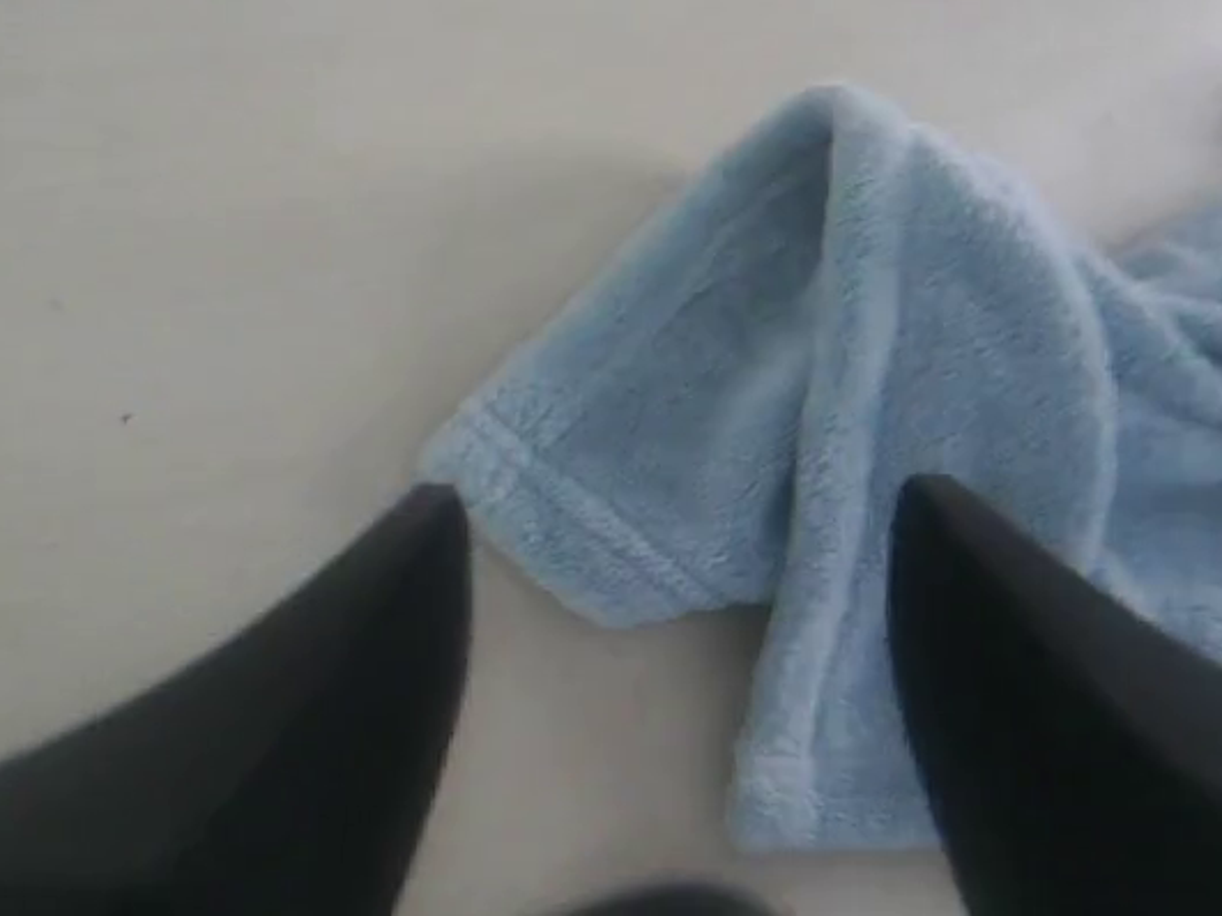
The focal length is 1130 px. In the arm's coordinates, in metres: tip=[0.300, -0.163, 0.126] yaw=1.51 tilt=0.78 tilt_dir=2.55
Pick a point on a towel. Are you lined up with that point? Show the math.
Towel: at (857, 311)
Going straight down, the gripper lands at: (395, 633)
Offset right in the picture ≈ 0.096 m
Offset up in the picture ≈ 0.074 m
Picture right, in the arm's axes = (cos(yaw), sin(yaw)) = (cos(1.51), sin(1.51)) = (0.061, 0.998)
Picture up, in the arm's axes = (-sin(yaw), cos(yaw)) = (-0.998, 0.061)
Move = offset right × picture right + offset up × picture up = 0.096 × (0.061, 0.998) + 0.074 × (-0.998, 0.061) = (-0.068, 0.100) m
Target = tip + move = (0.300, -0.163) + (-0.068, 0.100) = (0.232, -0.063) m
Distance to move = √((-0.068)² + 0.100²) = 0.121 m
Lined up (within 0.02 m)? 0.121 ≥ 0.02, so no
